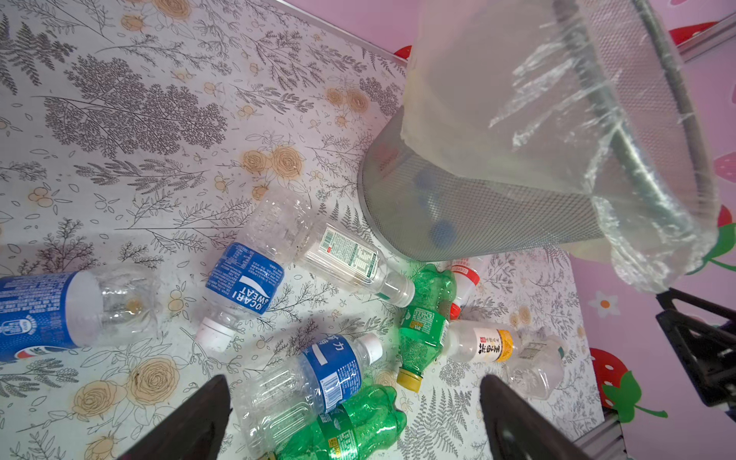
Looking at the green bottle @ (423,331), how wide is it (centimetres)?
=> It's about 5.7cm across.
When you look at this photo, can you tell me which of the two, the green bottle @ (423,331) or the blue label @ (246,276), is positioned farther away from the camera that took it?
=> The green bottle is the more distant one.
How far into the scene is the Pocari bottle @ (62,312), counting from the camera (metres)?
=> I'd say 0.183m.
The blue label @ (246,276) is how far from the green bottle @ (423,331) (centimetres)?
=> Best guess: 22.5cm.
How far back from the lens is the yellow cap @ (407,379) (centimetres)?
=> Estimated at 32.9cm.
